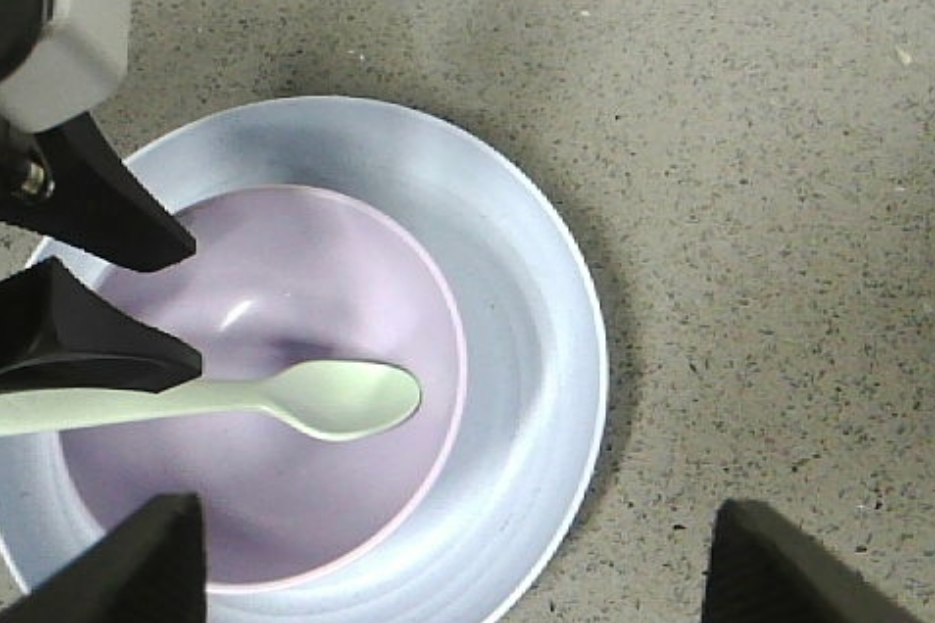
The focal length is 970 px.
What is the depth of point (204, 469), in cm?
33.5
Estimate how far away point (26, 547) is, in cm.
31.4
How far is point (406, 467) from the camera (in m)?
0.315
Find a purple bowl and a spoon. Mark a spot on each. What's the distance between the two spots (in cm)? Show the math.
Purple bowl: at (302, 273), depth ≈ 35.2 cm
Spoon: at (338, 400), depth ≈ 33.3 cm
Gap across the image ≈ 4.7 cm
Depth gap = 35.2 - 33.3 = 1.9 cm
Distance = √(gap across the image² + depth gap²) = √(4.7² + 1.9²) = 5.1 cm
